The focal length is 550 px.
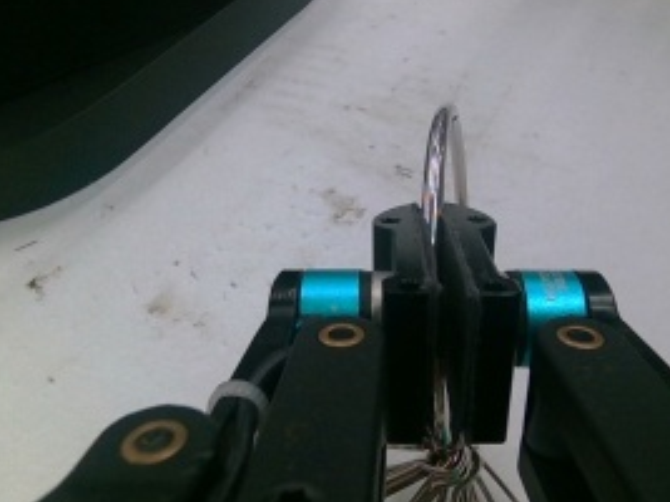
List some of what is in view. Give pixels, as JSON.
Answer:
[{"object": "ring", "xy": [450, 144]}, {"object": "keys", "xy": [450, 485]}]

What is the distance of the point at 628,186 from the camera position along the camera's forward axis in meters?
0.205

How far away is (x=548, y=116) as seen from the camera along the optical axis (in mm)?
236

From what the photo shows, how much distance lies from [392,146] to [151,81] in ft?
0.359

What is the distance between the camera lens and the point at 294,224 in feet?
0.701

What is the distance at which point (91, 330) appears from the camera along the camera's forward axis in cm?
19.4

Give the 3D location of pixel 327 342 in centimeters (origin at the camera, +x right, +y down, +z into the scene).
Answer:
(-0.1, 1.2, 7.3)

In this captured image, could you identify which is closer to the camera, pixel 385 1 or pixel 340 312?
pixel 340 312

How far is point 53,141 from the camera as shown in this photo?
22.2 centimetres

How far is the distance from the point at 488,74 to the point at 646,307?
0.142m

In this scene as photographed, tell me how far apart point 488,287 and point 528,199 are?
0.139 metres

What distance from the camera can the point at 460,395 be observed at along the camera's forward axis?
86 millimetres

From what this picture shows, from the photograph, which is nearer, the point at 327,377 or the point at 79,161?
the point at 327,377

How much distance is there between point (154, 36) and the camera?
1.027ft

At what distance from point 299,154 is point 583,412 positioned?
0.639ft

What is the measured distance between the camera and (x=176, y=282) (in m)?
0.202

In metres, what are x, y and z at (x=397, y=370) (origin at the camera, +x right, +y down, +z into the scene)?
(0.010, 0.019, 0.086)

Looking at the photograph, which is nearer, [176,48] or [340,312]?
[340,312]
